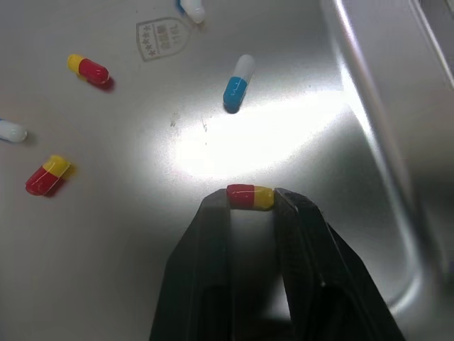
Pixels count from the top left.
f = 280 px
i need the depth for the red-yellow capsule @ (x=246, y=197) Answer: Maybe 9.8 cm.
i need the depth for the blue-white capsule @ (x=235, y=90) Answer: 10.7 cm or so.
wondering how long the red-yellow capsule @ (x=246, y=197) is Answer: It's about 1.6 cm long.
